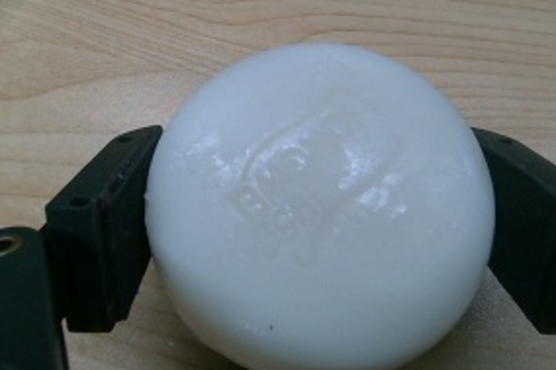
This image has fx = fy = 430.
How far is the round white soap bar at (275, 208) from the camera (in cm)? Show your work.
Physical span ≈ 5.9 cm
Edges: (147, 208), (492, 208)
Span in the image = 492 - 147 = 345 px
Distance from the camera = focal length · physical span / span in the image = 430 · 5.9 / 345 = 7.4 cm
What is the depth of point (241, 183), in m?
0.07
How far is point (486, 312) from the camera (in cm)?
9.7
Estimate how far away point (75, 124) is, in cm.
12.6
